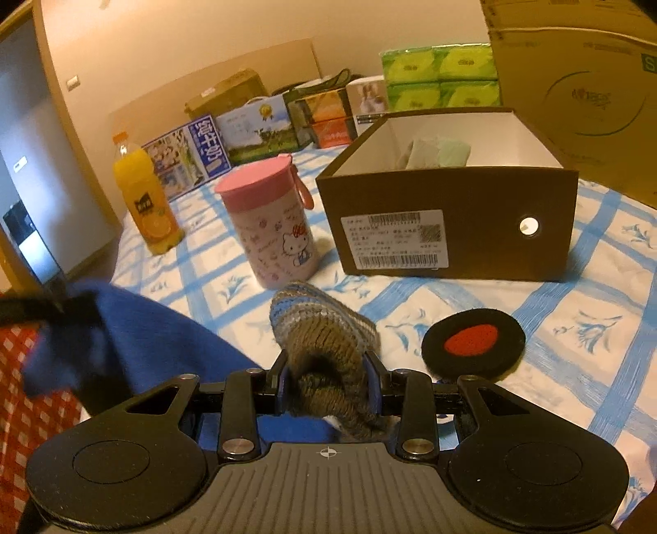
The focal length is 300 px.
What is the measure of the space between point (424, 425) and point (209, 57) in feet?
6.618

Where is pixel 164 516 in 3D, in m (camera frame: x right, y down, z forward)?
(-0.027, 0.038, 0.034)

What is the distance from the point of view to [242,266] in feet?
1.423

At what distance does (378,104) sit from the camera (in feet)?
2.189

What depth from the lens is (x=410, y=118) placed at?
49.8 centimetres

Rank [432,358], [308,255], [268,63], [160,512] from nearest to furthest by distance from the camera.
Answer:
[160,512]
[432,358]
[308,255]
[268,63]

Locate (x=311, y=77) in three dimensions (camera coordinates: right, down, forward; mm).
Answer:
(-107, -1342, 1672)

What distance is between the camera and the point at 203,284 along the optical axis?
1.394 feet

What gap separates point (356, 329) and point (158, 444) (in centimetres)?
9.8

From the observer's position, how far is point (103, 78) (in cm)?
108.7

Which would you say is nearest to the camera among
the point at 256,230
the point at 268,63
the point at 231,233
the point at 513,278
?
the point at 513,278

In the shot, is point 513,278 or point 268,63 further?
point 268,63

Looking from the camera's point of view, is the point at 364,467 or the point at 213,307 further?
the point at 213,307

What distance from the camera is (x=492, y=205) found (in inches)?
9.13

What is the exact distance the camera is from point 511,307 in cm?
24.6

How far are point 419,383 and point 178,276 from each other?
0.474 meters

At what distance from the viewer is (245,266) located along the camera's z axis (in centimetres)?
43.1

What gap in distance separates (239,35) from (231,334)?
76.04 inches

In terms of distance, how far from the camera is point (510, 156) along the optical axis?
1.514 ft

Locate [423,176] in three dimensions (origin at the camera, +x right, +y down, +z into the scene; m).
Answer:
(0.081, -0.091, 0.241)

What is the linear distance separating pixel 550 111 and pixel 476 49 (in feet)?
0.638

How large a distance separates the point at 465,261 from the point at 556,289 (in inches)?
3.96

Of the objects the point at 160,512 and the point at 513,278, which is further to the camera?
the point at 513,278
